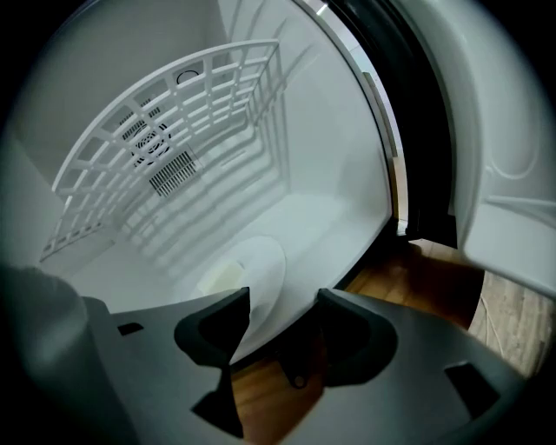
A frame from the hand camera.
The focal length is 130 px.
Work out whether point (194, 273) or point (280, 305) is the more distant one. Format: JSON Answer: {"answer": "point (194, 273)"}
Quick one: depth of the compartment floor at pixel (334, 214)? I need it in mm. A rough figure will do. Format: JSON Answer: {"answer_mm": 167}
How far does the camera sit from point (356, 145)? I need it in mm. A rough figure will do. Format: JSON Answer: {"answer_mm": 108}
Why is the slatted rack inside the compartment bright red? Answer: The slatted rack isn't red; it's white.
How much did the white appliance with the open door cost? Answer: I can't tell what the appliance cost from the photo.
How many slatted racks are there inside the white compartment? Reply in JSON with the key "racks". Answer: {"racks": 1}
